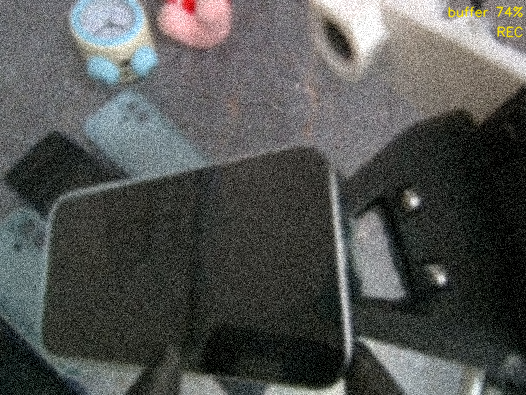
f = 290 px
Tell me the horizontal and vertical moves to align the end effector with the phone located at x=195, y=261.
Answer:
left 2.3 centimetres, up 2.2 centimetres
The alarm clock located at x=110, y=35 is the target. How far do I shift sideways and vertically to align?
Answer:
left 16.5 centimetres, up 9.3 centimetres
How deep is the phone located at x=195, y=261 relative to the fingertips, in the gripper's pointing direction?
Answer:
2.2 centimetres
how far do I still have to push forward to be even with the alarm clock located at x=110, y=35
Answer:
30.6 centimetres
